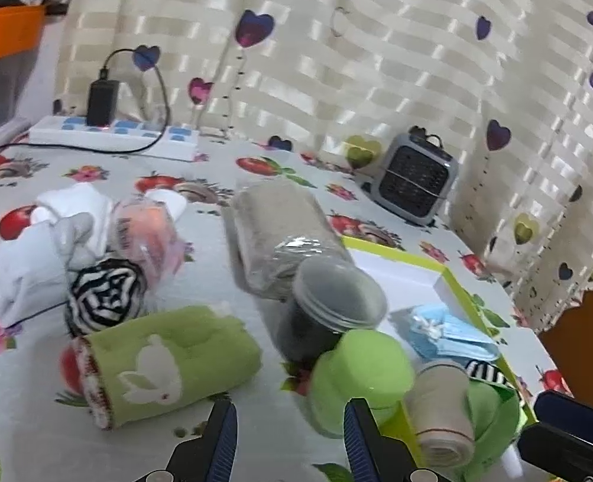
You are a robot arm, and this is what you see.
Please report the distance between the lens and the green-lidded jar @ x=359, y=381. Answer: Roughly 7.2 in from the viewpoint.
How far does the camera sit from the point at x=303, y=23? Answer: 19.8 in, roughly.
Work out how far the power strip @ x=110, y=136 is from the camera's viewpoint. Answer: About 17.5 in from the camera.
From the camera's point of view, is the white roll @ x=442, y=411 or the orange packet @ x=146, y=233 farther away? Answer: Looks like the orange packet.
Depth-wise, the striped roll @ x=104, y=293 or the white rabbit @ x=169, y=364: which comes first? Answer: Closer: the white rabbit
